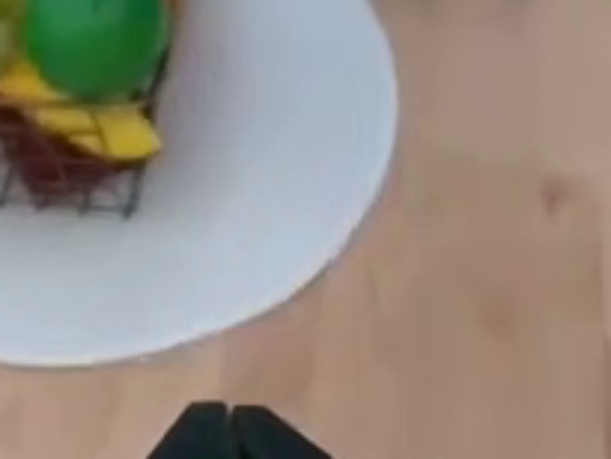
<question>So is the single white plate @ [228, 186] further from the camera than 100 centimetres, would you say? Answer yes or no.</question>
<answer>no</answer>
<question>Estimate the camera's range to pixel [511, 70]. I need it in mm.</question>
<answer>605 millimetres from the camera.</answer>
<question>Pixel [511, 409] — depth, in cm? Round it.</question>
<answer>The camera is 49 centimetres from pixel [511, 409].</answer>
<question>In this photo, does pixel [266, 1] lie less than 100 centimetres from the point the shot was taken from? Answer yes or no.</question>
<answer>yes</answer>
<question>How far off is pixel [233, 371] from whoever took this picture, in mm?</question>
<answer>The depth is 492 millimetres.</answer>
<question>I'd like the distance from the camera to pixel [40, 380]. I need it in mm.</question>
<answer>About 485 millimetres from the camera.</answer>
